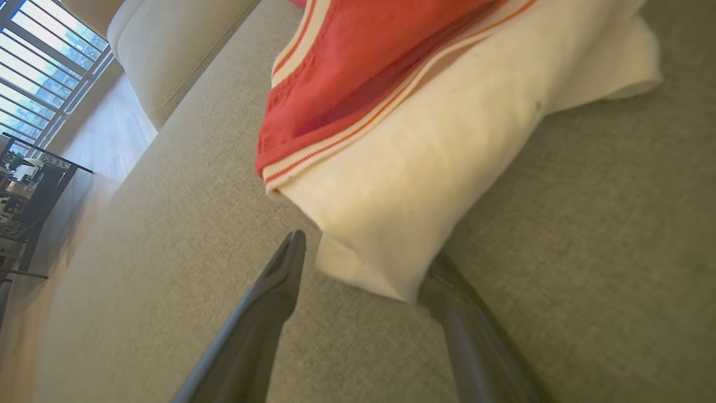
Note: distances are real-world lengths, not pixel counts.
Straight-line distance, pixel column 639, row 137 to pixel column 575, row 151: 1.7cm.
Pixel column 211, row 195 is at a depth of 16.0cm.
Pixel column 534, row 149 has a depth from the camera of 9.1cm.
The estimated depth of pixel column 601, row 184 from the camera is 7.9cm.
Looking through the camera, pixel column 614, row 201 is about 7.7cm away.
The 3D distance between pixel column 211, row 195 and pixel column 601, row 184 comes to 17.8cm.
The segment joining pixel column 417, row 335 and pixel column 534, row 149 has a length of 7.3cm.
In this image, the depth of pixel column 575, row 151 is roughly 8.4cm.
